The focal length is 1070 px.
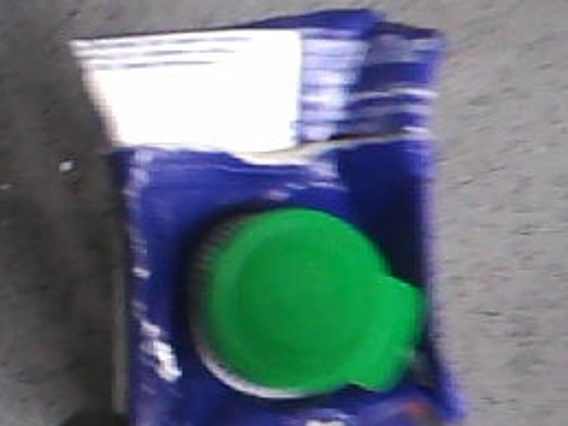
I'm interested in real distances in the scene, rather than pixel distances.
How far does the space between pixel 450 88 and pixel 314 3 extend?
6.3 cm

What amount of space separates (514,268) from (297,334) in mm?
226

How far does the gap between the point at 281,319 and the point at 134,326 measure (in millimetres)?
26

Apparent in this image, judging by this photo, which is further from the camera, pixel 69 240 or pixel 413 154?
pixel 69 240

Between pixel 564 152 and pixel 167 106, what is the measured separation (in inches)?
10.08

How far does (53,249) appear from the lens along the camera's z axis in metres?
0.387

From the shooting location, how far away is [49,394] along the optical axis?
372 millimetres

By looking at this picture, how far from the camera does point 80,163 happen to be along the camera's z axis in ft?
1.304

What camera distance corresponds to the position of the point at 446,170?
406 millimetres

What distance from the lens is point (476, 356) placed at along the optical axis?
1.262 feet

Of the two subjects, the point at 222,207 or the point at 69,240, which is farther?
the point at 69,240

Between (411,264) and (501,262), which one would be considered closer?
(411,264)

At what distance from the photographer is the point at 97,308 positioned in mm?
381

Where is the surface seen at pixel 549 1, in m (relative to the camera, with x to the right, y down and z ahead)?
(0.109, -0.087, 0.432)

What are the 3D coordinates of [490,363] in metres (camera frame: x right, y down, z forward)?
(0.074, 0.055, 0.384)

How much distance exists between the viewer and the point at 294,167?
0.644 ft

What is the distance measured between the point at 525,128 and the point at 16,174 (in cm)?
18.9

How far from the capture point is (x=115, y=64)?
19.1 centimetres

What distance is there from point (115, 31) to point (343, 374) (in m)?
0.260

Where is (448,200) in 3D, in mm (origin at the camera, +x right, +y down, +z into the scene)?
(62, -4, 402)

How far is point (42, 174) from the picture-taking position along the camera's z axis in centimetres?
39.5
